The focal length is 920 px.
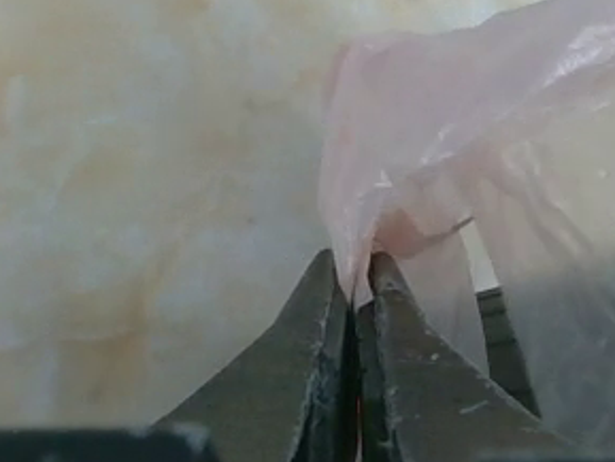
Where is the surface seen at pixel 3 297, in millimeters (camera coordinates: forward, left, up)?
(308, 99, -21)

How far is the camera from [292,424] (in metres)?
0.082

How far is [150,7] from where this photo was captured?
352 millimetres

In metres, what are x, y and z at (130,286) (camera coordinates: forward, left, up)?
(0.332, 0.062, -0.019)

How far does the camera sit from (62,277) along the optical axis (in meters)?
0.319

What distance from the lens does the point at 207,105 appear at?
35.9cm

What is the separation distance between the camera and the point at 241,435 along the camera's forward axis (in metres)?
0.079

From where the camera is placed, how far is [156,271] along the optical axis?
33.8 cm

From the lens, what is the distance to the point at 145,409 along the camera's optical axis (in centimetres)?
32.9

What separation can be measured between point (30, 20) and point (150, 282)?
102mm

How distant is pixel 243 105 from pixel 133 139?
0.050 m

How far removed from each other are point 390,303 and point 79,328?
0.727 feet

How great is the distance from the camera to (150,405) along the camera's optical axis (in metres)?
0.330

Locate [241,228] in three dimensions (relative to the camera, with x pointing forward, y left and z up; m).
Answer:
(0.360, 0.025, 0.001)

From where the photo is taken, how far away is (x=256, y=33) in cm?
37.7

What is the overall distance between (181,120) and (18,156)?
0.211 ft

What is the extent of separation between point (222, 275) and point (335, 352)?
0.252m
